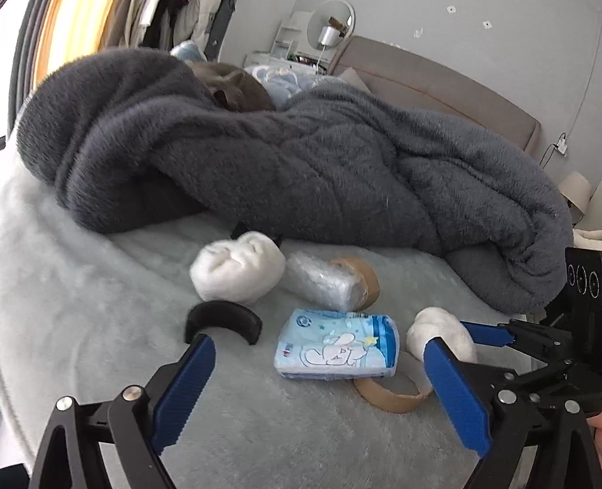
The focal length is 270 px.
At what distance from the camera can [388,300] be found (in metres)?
0.252

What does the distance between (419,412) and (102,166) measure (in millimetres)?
301

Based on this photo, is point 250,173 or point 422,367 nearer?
point 422,367

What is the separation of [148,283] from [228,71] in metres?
0.461

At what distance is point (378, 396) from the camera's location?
14.7 centimetres

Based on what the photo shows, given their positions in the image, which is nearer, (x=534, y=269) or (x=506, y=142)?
(x=534, y=269)

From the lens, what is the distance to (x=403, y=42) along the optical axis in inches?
60.49

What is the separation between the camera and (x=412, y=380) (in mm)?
174

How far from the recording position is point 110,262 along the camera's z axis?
0.590 ft

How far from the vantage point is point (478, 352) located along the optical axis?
0.220 meters

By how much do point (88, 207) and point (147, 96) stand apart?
0.122 meters

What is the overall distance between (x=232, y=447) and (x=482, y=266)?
0.367m

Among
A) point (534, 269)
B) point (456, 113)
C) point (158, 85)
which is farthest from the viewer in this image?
point (456, 113)

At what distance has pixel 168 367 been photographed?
0.273 feet

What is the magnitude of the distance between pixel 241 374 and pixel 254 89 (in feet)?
1.673

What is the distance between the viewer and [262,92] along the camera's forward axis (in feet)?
1.671

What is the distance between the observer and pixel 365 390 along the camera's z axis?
0.501 ft

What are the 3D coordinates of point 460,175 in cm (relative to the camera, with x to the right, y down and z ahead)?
(22.6, -10.4, 33.4)

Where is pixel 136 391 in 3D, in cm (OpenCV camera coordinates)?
(-5.4, 4.6, 6.6)

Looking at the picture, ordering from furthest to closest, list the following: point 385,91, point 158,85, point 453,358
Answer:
point 385,91 → point 158,85 → point 453,358

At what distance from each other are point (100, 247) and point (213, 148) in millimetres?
130

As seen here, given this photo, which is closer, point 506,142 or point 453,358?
point 453,358

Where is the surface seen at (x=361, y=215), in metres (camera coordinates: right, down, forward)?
(0.068, -0.033, 0.301)
